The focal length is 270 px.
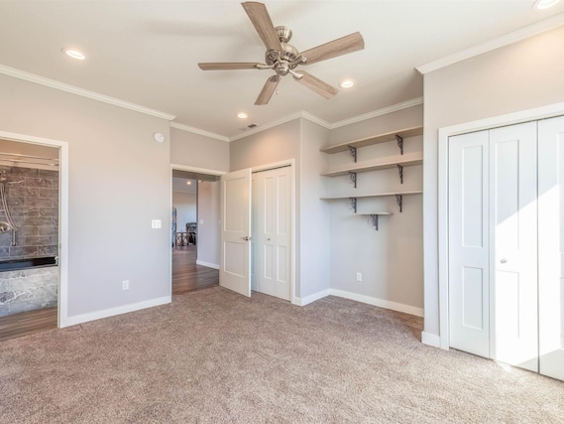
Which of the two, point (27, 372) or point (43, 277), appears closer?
point (27, 372)

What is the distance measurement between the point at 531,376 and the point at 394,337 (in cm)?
106

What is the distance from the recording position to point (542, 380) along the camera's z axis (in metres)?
1.92

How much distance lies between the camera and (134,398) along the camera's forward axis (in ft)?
6.12

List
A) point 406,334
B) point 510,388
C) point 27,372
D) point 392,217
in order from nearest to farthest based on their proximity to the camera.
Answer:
point 510,388 → point 27,372 → point 406,334 → point 392,217

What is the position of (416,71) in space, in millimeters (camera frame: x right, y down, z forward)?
(1374, -1420, 2638)

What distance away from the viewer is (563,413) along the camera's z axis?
1605 mm

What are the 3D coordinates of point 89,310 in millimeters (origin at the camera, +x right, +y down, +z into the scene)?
(-2269, 1162, 3240)

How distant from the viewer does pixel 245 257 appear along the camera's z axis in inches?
169

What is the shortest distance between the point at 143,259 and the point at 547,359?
432 centimetres

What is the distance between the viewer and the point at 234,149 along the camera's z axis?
16.1ft

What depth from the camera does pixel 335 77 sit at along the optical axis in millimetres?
2791

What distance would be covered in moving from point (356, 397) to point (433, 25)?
281cm

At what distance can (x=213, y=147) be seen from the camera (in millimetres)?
4788

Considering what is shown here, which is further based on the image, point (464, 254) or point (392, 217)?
point (392, 217)

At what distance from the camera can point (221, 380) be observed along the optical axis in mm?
2046

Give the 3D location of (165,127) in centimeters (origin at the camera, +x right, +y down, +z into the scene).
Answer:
(-169, -122, 392)

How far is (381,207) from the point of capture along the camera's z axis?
12.0ft

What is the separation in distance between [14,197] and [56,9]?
3844 millimetres

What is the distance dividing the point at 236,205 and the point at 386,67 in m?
2.95

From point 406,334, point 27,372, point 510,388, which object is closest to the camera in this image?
point 510,388

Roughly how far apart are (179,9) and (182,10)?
0.8 inches

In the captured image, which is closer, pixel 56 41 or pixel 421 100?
pixel 56 41
